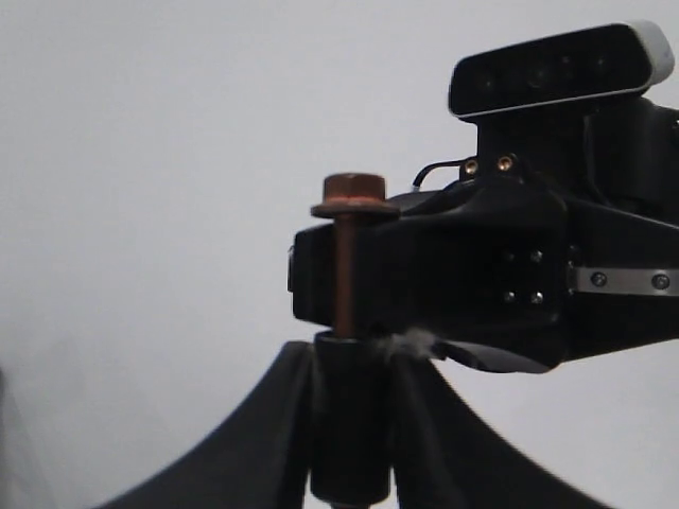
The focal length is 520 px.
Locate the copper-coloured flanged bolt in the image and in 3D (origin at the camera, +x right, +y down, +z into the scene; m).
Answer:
(345,266), at (0.001, 0.008, 0.113)

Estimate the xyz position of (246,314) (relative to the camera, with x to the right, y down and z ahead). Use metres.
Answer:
(-0.154, 0.135, 0.858)

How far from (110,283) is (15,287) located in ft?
0.94

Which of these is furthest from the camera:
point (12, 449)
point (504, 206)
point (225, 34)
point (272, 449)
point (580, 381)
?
point (12, 449)

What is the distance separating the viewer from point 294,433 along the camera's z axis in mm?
85

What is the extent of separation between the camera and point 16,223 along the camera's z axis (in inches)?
43.38

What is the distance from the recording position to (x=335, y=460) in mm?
102

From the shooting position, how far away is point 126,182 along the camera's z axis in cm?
94.4

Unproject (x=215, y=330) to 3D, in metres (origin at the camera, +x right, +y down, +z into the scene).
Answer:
(-0.212, 0.168, 0.895)

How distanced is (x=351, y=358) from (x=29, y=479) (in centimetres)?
139.7

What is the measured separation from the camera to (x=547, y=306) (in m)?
0.15

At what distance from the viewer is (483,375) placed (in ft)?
2.33

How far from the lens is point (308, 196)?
30.38 inches

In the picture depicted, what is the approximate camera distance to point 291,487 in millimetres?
85

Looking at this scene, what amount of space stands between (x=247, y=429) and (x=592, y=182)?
16.1 cm

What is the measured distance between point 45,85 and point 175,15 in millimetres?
351

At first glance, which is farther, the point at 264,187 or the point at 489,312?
the point at 264,187

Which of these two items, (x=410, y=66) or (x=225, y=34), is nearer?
(x=410, y=66)

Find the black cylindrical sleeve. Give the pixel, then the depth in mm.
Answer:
(350,425), 103 mm
